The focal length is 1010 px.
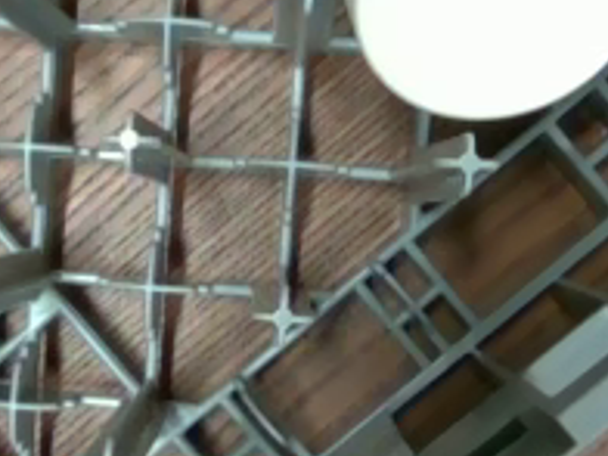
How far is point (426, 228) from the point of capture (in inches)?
12.04

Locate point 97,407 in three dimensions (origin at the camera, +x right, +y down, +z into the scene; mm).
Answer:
(-65, 56, 307)

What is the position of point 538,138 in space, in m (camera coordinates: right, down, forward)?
(0.068, -0.026, 0.311)

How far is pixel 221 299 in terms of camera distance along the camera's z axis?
31.3cm

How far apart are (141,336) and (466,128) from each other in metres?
0.12

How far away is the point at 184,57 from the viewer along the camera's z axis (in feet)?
1.03

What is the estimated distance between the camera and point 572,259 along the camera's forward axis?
0.997 ft

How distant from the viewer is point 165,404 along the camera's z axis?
30.7 centimetres

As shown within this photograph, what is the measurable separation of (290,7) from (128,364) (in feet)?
0.41

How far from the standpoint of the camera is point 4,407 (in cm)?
30.2

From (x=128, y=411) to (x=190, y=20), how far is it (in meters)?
0.11

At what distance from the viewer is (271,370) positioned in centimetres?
31.6

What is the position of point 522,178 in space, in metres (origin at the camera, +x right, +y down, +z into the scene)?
(0.065, -0.014, 0.317)

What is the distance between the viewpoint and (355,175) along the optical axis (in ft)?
1.00

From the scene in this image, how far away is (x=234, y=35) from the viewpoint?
30.1 cm

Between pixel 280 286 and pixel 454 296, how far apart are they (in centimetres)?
5.2
